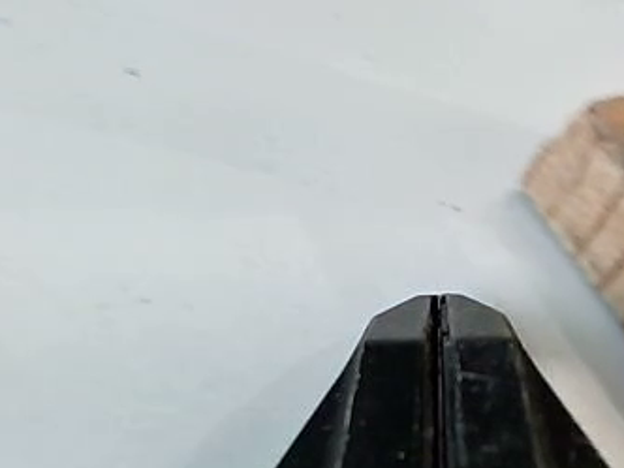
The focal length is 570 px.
Query: Estimate the camera's range to the surface at (x=382, y=414). I need it in inches. No need to be exact. Format: JSON
Result: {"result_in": 3}
Query: Could you estimate how far the surface at (x=438, y=318) is from the camera? I need it in inches. No need to be exact. Format: JSON
Result: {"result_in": 4}
Query: how far the surface at (x=171, y=256) from the surface at (x=382, y=414)
I need it in inches. No need to be exact. Format: JSON
Result: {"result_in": 2}
Query: Guess how far the surface at (x=218, y=296) is from the lens. I need it in inches. No need to be exact. Format: JSON
Result: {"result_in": 4}
